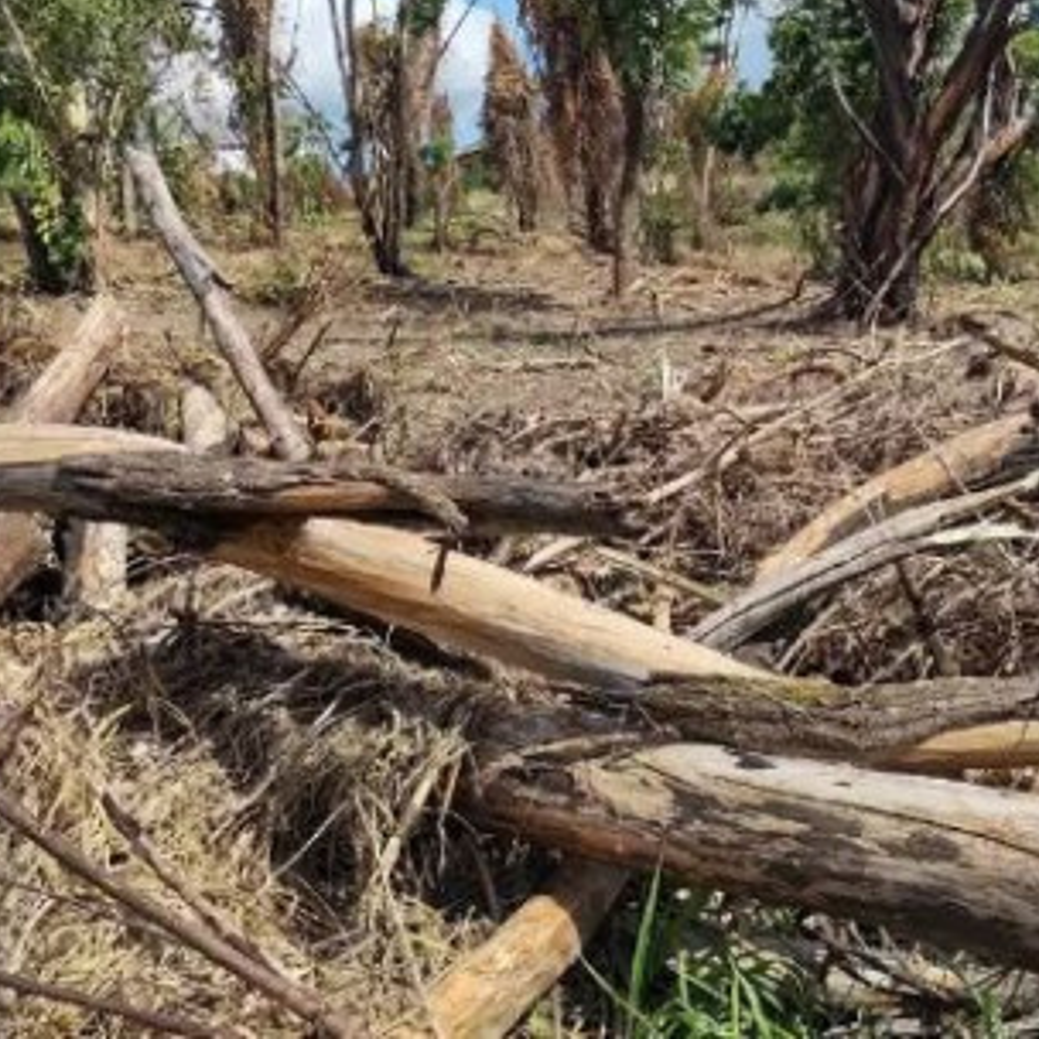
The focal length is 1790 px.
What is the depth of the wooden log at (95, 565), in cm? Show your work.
Edge pixels: (95, 521), (95, 609)
True span ≈ 19.5 cm
Span in the image = 609 - 521 = 88 px
Depth = focal length * true span / span in the image = 1790 * 19.5 / 88 = 396.6 cm
